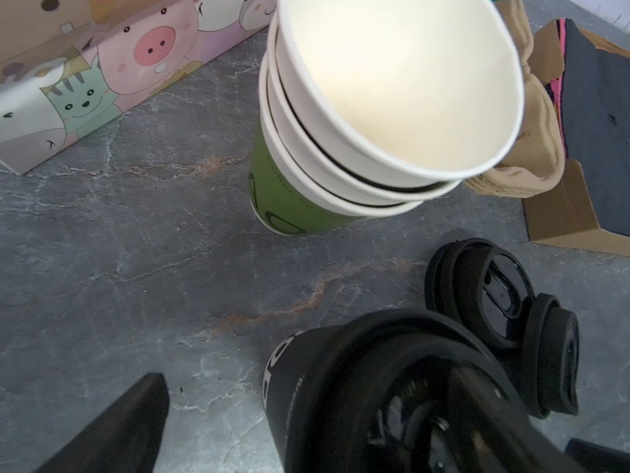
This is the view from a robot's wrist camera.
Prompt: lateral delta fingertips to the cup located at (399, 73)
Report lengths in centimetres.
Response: 4.2 cm to the right or so.

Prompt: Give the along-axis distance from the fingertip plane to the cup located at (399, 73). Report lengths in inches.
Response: Estimated 3.0 in.

